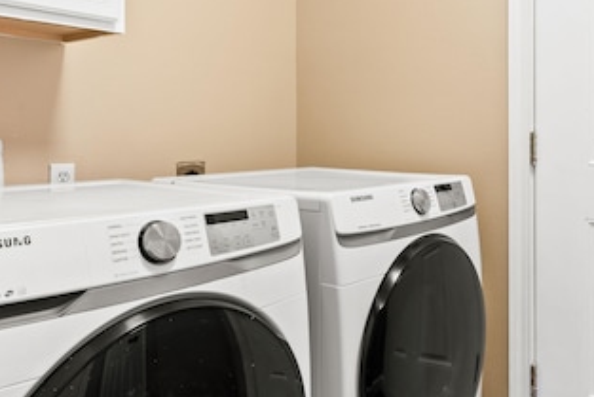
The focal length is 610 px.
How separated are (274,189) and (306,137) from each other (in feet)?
3.12

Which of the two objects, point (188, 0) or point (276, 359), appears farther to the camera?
point (188, 0)

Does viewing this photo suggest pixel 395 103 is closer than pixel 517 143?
No

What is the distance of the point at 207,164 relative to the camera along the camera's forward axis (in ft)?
7.26

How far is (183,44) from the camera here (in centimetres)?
211

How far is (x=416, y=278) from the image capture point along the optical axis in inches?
59.6

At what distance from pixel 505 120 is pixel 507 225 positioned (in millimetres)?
338

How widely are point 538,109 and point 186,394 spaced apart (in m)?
1.32

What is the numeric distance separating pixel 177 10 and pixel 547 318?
1.56m

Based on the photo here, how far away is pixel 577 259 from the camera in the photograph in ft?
5.75

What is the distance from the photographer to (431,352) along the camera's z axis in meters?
1.57

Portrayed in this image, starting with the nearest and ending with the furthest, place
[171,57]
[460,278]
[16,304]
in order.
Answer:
[16,304], [460,278], [171,57]

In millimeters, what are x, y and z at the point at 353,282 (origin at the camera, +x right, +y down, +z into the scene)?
(130, 181, 1362)

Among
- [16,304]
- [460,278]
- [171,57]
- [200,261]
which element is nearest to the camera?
[16,304]

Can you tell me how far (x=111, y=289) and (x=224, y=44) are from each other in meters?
1.43

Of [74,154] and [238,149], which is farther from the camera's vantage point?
[238,149]

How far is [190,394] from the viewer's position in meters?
1.06

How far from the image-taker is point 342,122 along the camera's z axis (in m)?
2.36

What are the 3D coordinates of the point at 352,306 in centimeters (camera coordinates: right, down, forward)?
(13, 23, 136)

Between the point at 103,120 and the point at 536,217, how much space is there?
1.35m

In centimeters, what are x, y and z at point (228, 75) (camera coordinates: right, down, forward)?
(-24, -45, 225)

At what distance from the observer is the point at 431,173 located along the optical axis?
2101 mm

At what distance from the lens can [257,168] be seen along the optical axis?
2380 millimetres
